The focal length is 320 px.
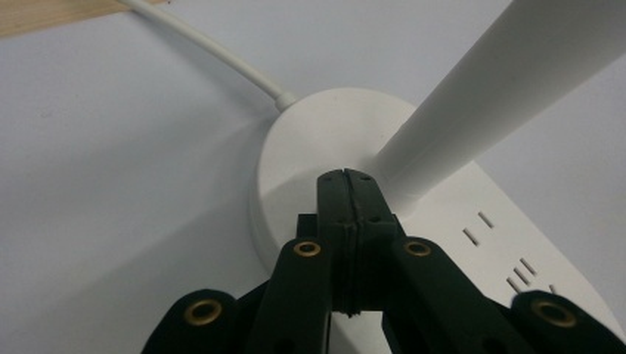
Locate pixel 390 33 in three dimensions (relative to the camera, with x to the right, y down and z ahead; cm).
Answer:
(5.5, -10.2, 22.6)

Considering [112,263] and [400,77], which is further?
[400,77]

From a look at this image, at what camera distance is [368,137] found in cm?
13.3

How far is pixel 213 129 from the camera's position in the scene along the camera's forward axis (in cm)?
15.0

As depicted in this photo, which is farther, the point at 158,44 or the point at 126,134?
the point at 158,44

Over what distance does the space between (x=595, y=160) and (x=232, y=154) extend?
25.5 centimetres

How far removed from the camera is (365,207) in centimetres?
8.0

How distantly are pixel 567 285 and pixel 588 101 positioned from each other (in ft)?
0.702

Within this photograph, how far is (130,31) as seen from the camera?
0.161 metres

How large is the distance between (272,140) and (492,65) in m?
0.076

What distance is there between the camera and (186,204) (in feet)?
0.429

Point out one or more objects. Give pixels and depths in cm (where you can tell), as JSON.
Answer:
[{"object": "white cord", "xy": [222, 56]}, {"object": "tube", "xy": [471, 95], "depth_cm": 7.4}]

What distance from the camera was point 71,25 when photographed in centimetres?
15.4

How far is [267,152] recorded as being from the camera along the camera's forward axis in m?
0.118

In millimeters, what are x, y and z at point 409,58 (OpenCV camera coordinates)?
(66, -82, 219)

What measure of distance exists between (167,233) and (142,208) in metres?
0.014

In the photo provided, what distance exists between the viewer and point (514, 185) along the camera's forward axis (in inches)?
7.62

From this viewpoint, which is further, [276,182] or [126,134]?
[126,134]
